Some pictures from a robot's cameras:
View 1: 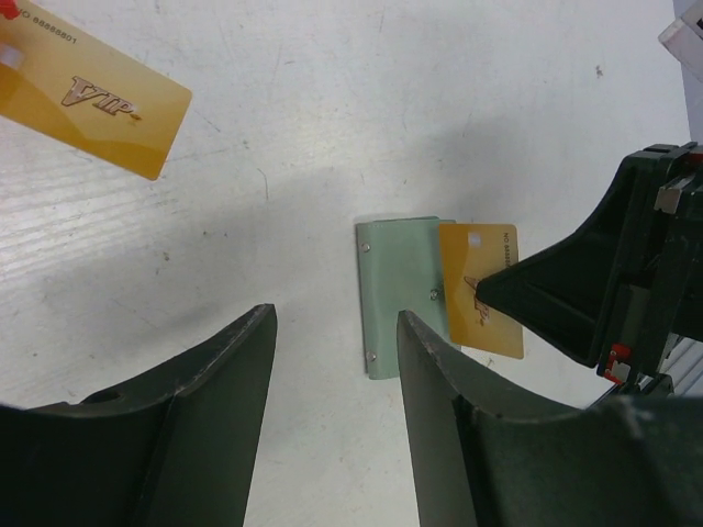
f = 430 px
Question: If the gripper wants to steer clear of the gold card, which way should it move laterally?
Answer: Right.

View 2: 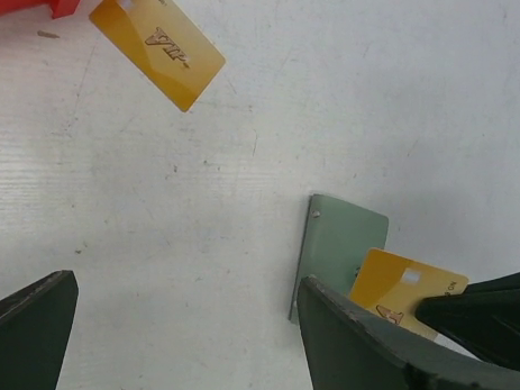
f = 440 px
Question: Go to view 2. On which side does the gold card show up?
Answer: Left.

